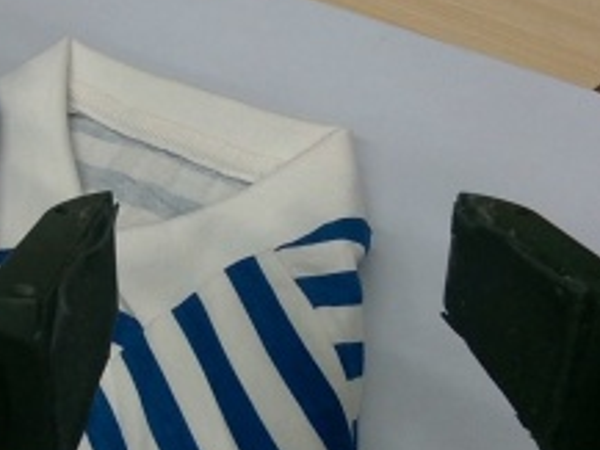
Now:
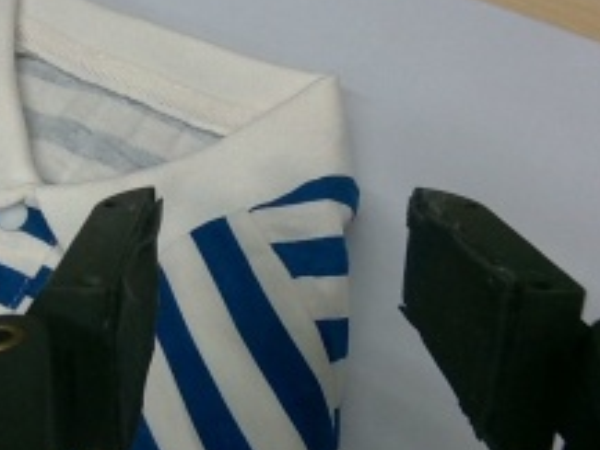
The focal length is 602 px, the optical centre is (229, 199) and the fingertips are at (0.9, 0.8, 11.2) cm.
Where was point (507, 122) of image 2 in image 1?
[505, 165]
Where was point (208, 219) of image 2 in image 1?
[240, 258]
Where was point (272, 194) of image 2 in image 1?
[295, 235]
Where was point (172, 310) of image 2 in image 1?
[211, 336]
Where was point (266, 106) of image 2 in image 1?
[288, 156]
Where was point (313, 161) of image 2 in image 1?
[330, 204]
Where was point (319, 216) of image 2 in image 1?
[335, 254]
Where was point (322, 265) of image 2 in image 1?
[339, 297]
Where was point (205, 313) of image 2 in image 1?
[239, 338]
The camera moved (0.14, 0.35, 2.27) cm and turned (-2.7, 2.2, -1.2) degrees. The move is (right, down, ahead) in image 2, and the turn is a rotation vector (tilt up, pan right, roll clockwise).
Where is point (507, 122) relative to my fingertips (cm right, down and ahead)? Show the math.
In image 1: (505, 165)
Lens distortion: small
With the camera's turn undone = (505, 165) rotated by (2.7, -2.2, 1.2) degrees = (479, 143)
Parallax in x = 479 − 507 = -28 px
Pixels from centre = 479 − 229 = 250 px
Depth = (focal length × move right − pixels from centre × move ahead) ÷ parallax = (602 × 0.14 − 250 × 2.27) ÷ (-28) = (84.28 − 567.5) ÷ (-28) = -483.22 ÷ (-28) = 17.3 cm
Right of the camera = (x − centre x) × depth ÷ focal length = (507 − 229) × 17.3 ÷ 602 = 8.0 cm
Down from the camera = (y − centre y) × depth ÷ focal length = (122 − 199) × 17.3 ÷ 602 = -2.2 cm
From the fingertips = (right, down, depth) − fingertips = (8.0, -2.2, 17.3) − (0.9, 0.8, 11.2) = (7.1, -3.0, 6.1) cm
Is that point where the fingertips would close? no
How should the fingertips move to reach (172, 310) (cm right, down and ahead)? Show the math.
In image 1: (211, 336)
Lens distortion: small
With the camera's turn undone = (211, 336) rotated by (2.7, -2.2, 1.2) degrees = (186, 306)
Parallax in x = 186 − 172 = 14 px
Pixels from centre = 186 − 229 = -43 px
Depth = (focal length × move right − pixels from centre × move ahead) ÷ parallax = (602 × 0.14 − (-43) × 2.27) ÷ 14 = (84.28 − (-97.61)) ÷ 14 = 181.89 ÷ 14 = 13.0 cm
Right of the camera = (x − centre x) × depth ÷ focal length = (172 − 229) × 13.0 ÷ 602 = -1.2 cm
Down from the camera = (y − centre y) × depth ÷ focal length = (310 − 199) × 13.0 ÷ 602 = 2.4 cm
From the fingertips = (right, down, depth) − fingertips = (-1.2, 2.4, 13.0) − (0.9, 0.8, 11.2) = (-2.1, 1.6, 1.8) cm
Is that point where the fingertips would close? no
